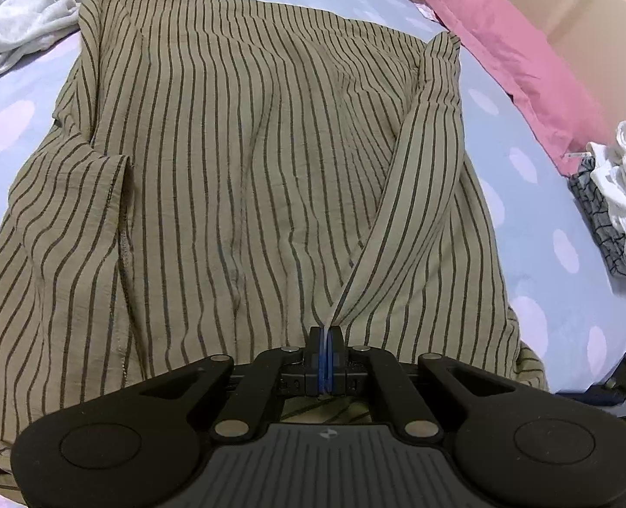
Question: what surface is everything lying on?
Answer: A light blue sheet with pale polka dots, probably on a bed.

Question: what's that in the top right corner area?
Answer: a pink pillow or cushion

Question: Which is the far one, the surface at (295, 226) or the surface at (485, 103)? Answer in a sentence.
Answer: Between the surface at (295, 226) and the surface at (485, 103), the greater distance from the camera belongs to the surface at (485, 103).

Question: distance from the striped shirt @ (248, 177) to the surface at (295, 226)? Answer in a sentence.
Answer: The direct distance between the striped shirt @ (248, 177) and the surface at (295, 226) works out to 5.0 cm.

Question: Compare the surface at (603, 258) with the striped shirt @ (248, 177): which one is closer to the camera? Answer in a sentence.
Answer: Of the surface at (603, 258) and the striped shirt @ (248, 177), the lower depth value goes to the striped shirt @ (248, 177).

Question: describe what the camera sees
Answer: A black gripper is over a brown garment with dark stripes spread on a pale blue polka-dot sheet, with a pink pillow-like item and other cloth around it.

